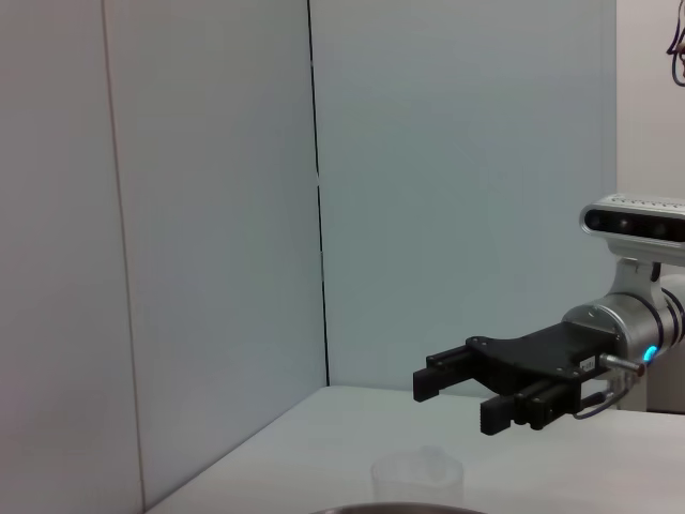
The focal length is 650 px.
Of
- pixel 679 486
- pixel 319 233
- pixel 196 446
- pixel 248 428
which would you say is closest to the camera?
pixel 679 486

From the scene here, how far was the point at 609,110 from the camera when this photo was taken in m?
0.79

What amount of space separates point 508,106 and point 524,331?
0.29 metres

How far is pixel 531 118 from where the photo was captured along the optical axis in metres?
0.82

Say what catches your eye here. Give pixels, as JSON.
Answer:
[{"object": "clear grain cup", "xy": [417, 485]}]

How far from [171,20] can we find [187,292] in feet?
0.89

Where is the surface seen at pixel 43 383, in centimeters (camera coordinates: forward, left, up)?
(51.6, 22.9, -9.8)

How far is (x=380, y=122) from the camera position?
0.90m

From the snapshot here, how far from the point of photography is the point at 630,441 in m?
0.72

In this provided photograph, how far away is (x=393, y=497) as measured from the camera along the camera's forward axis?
1.594 ft

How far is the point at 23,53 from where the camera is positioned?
0.49 meters

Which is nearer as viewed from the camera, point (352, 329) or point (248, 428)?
point (248, 428)

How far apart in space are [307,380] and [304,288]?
0.13 meters

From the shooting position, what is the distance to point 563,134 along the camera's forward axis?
2.654ft

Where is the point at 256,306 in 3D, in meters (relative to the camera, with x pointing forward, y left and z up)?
(0.800, 0.097, -0.058)

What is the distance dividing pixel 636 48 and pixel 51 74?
210.3 cm

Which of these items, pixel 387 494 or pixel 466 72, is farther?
pixel 466 72

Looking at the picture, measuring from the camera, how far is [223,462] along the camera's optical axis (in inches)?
28.56
